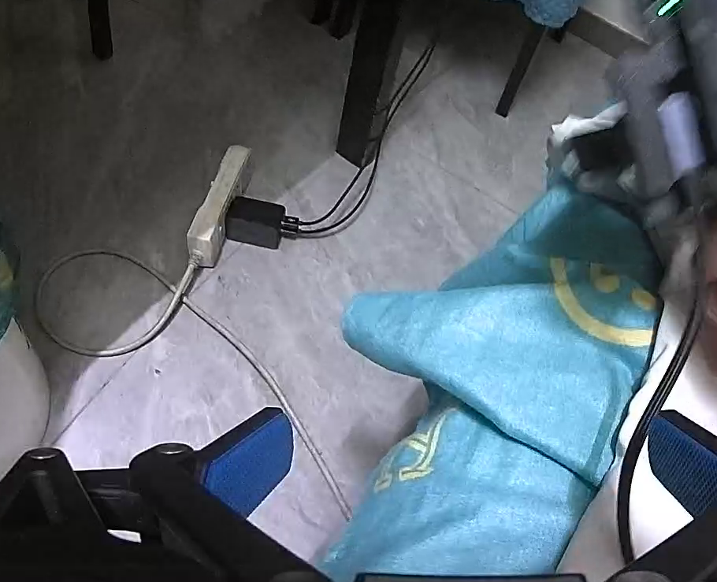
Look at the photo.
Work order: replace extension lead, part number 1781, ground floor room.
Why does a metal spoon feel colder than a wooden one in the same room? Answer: Metal conducts heat away from your hand faster than wood does.
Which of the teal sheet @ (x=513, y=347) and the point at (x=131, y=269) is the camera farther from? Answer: point at (x=131, y=269)
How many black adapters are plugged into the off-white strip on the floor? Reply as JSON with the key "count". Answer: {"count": 1}
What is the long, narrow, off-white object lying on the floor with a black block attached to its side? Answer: A power strip
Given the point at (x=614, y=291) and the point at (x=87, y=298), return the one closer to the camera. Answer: point at (x=614, y=291)
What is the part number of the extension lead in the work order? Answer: The part number is 1781.
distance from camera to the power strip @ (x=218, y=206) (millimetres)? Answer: 688
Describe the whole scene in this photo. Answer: The photo looks down at a grey tiled floor with dark furniture legs standing on it. A large piece of turquoise fabric with yellow designs fills much of the right side, and an electrical cord with something plugged in lies to the left. Parts of a black gripper with blue pads show along the bottom.
